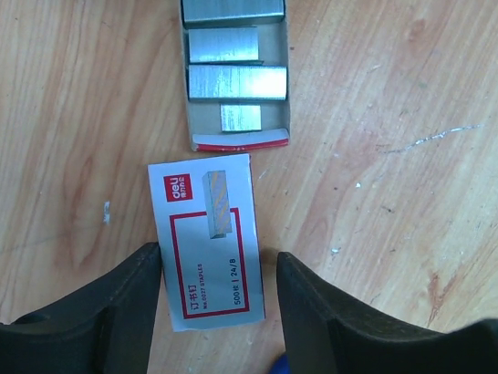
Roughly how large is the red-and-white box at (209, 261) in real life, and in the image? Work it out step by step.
True span ≈ 6.7 cm
Edge pixels: (198, 160), (217, 327)
Span in pixels = √((217 − 198)² + (327 − 160)²) = 168 px
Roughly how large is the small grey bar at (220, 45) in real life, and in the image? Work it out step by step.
True span ≈ 2.6 cm
Edge pixels: (189, 46), (258, 44)
Span in pixels = √((258 − 189)² + (46 − 44)²) = 69 px
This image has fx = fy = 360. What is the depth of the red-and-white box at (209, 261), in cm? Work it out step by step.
Distance from the camera = focal length × true span / span in pixels = 360 × 6.7 / 168 = 14.4 cm
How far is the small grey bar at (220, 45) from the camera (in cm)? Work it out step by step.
Distance from the camera = focal length × true span / span in pixels = 360 × 2.6 / 69 = 13.6 cm
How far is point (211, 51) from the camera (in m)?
0.132
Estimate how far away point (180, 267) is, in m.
0.139
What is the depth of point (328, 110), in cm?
14.3
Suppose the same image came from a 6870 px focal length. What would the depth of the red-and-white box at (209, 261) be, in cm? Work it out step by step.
Distance from the camera = focal length × true span / span in pixels = 6870 × 6.7 / 168 = 274.0 cm
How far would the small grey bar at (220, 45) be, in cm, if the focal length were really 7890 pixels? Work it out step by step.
Distance from the camera = focal length × true span / span in pixels = 7890 × 2.6 / 69 = 297.3 cm
